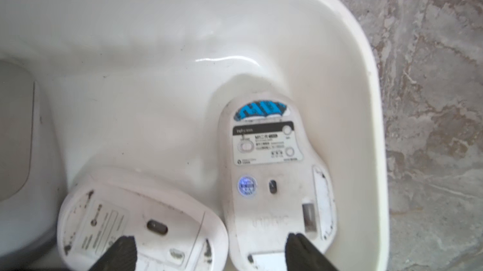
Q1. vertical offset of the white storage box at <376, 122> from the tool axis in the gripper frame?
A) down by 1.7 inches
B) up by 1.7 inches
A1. B) up by 1.7 inches

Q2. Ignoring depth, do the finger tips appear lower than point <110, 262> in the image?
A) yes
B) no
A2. B) no

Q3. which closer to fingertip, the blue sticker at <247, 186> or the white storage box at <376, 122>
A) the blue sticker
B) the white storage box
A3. A) the blue sticker

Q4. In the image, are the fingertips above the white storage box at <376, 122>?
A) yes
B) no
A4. B) no

